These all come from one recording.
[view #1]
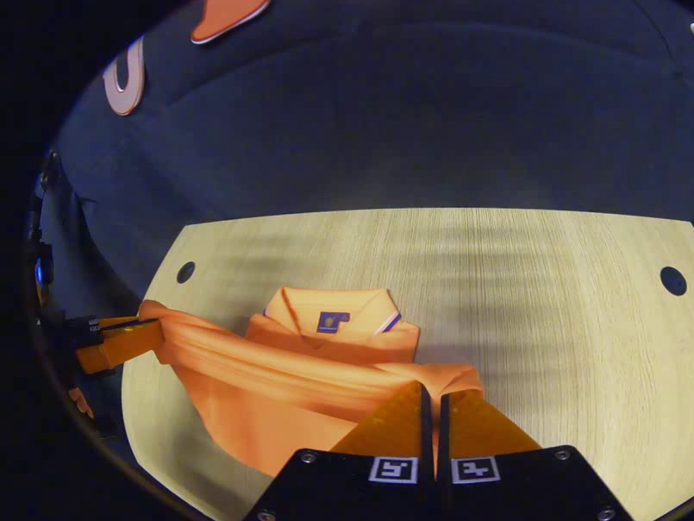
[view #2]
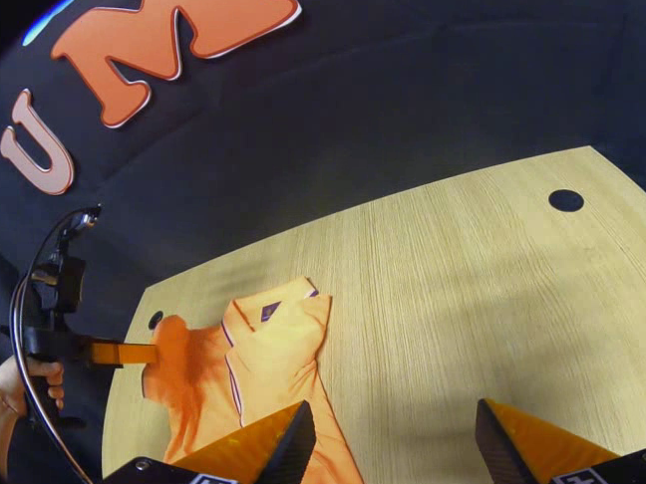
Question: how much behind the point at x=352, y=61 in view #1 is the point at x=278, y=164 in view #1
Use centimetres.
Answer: ~17.6 cm

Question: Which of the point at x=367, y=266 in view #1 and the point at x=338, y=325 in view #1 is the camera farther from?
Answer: the point at x=367, y=266 in view #1

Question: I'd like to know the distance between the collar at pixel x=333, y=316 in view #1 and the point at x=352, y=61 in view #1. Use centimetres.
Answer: ~31.7 cm

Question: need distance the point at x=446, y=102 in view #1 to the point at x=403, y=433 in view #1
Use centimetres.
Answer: ~30.2 cm

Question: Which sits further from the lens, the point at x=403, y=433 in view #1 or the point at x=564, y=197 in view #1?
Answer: the point at x=564, y=197 in view #1

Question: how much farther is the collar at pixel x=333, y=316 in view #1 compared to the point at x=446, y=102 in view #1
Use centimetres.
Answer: ~10.6 cm

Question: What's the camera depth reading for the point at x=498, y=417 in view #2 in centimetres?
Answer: ~10.0 cm

